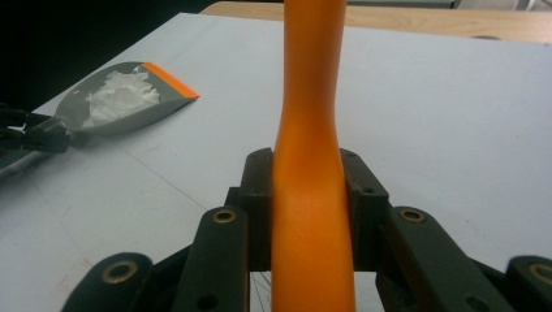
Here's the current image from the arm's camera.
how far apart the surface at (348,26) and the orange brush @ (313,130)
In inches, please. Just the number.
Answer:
14.9
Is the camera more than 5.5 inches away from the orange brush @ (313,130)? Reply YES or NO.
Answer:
NO
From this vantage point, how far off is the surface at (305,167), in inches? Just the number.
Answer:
3.4
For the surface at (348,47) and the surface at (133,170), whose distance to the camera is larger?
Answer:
surface at (348,47)
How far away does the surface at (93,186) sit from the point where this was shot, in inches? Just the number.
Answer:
11.8
